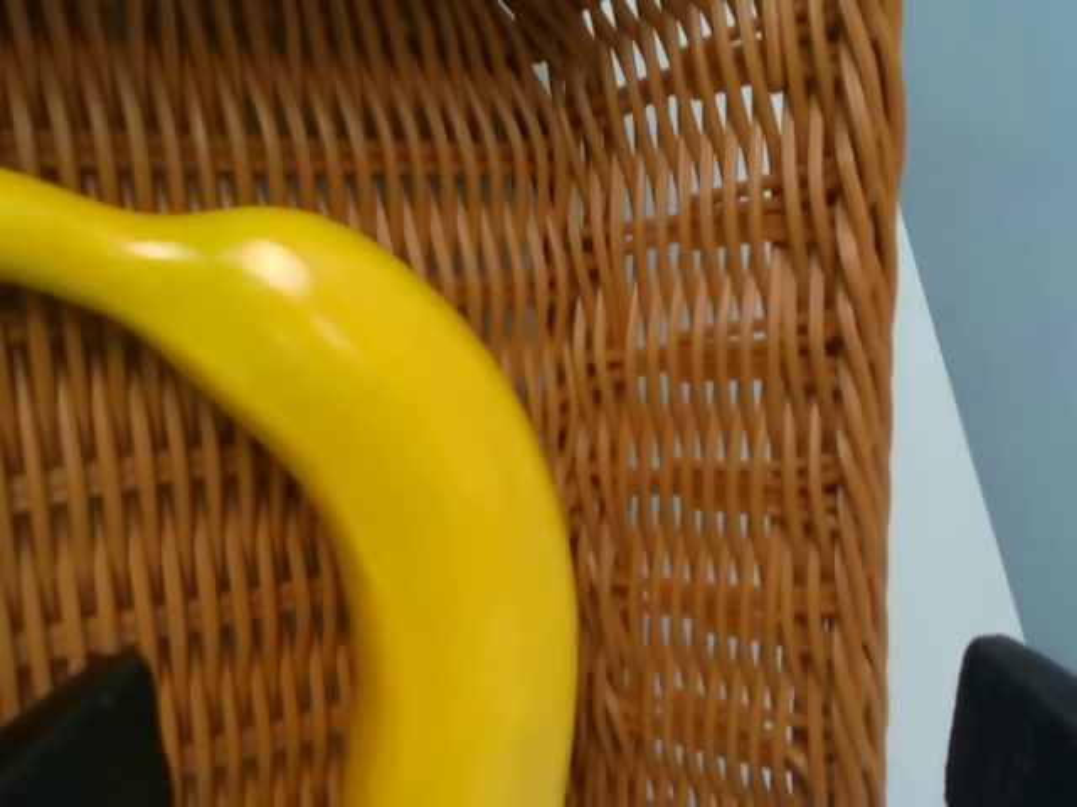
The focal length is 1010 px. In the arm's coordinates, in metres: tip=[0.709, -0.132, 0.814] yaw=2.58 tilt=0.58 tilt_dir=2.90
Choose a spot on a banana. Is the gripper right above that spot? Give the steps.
Banana: pixel (421, 506)
Spot straight below the gripper: (444, 578)
Gap right in the image: about -0.002 m
Gap up in the image: about 0.011 m
Image right, in the arm's axes = (cos(yaw), sin(yaw)) = (cos(2.58), sin(2.58)) = (-0.846, 0.533)
Image up, in the arm's axes = (-sin(yaw), cos(yaw)) = (-0.533, -0.846)
Move = gap right * image right + gap up * image up = -0.002 * (-0.846, 0.533) + 0.011 * (-0.533, -0.846) = (-0.004, -0.010) m
Goal = tip + move = (0.709, -0.132) + (-0.004, -0.010) = (0.705, -0.142) m
Distance to move = sqrt((-0.004)^2 + (-0.010)^2) = 0.011 m
Lined up (within 0.02 m)? 0.011 < 0.02, so yes
